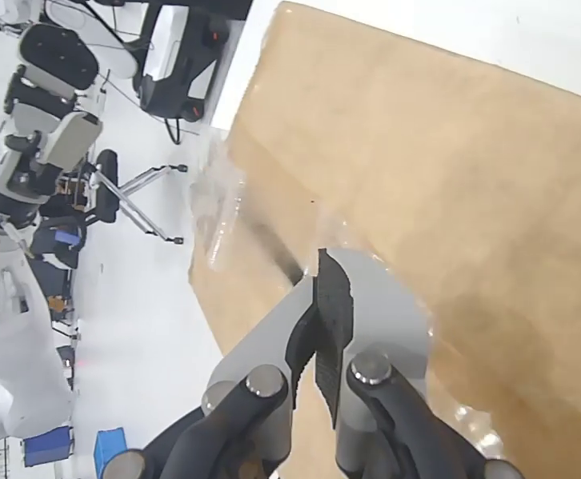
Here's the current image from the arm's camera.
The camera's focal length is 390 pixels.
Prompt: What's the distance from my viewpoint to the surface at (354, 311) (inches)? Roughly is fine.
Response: That's 4 in.

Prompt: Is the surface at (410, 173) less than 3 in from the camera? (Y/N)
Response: N

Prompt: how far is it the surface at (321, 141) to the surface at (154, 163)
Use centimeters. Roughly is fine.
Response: That's roughly 294 cm.

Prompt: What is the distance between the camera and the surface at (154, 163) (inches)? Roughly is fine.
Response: Roughly 115 in from the viewpoint.

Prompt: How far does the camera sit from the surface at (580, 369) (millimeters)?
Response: 92 mm, roughly.

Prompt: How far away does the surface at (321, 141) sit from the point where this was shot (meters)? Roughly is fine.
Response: Roughly 0.20 m from the viewpoint.

